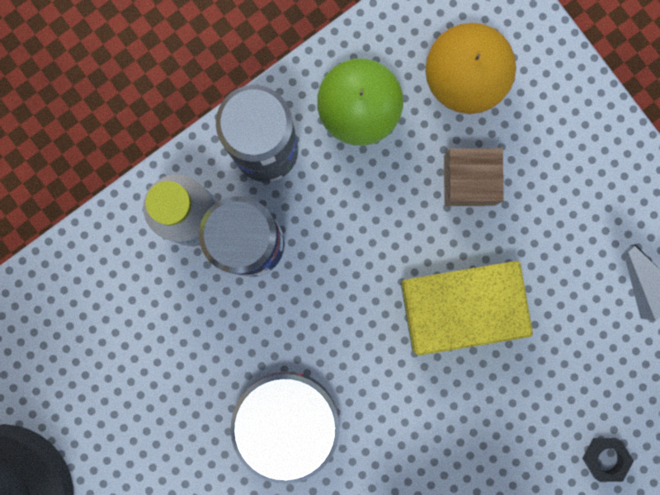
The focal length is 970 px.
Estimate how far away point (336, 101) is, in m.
0.74
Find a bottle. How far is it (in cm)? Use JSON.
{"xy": [177, 209], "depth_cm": 67.0}
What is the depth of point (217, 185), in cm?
80.0
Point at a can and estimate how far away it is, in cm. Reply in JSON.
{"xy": [258, 132], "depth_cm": 66.7}
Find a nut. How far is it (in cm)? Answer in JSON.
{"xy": [619, 465], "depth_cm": 77.9}
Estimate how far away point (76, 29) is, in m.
1.57
